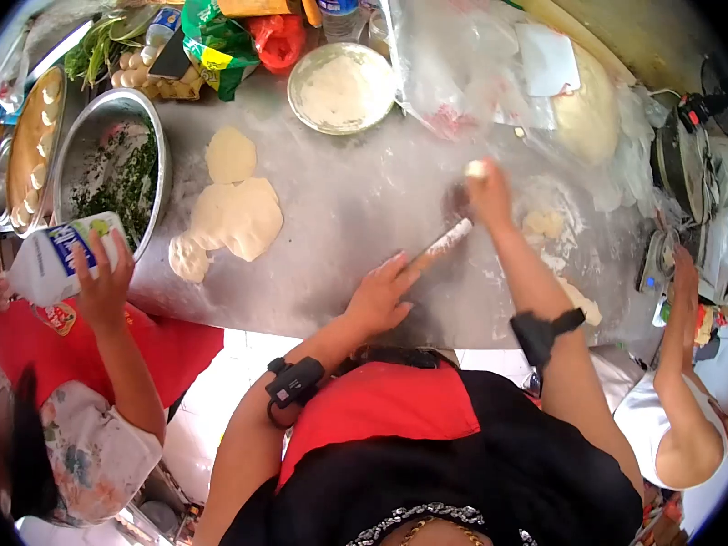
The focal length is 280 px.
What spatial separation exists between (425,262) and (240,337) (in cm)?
130.8

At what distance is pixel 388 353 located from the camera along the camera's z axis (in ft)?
1.54

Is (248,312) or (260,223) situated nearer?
(260,223)

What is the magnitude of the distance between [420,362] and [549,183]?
0.47 meters

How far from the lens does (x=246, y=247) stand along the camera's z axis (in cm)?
48.5

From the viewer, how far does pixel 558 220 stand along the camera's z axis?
1.671 ft

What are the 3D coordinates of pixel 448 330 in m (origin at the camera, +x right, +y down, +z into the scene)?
(0.177, 0.119, 0.555)

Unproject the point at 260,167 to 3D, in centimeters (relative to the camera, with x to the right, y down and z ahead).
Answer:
(-18.6, -19.1, 45.4)

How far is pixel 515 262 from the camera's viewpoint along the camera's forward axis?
0.37m

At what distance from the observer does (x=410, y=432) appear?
18.7 cm

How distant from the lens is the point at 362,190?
1.572ft

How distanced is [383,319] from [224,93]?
1.649 ft

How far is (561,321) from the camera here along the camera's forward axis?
291 mm

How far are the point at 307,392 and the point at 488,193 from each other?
39.5 cm

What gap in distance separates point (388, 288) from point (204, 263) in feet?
1.18

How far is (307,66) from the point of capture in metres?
0.37

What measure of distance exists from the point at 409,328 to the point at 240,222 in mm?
384

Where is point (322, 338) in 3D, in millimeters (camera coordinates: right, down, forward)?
(-57, 90, 374)

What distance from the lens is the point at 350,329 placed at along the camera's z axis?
38.3 cm
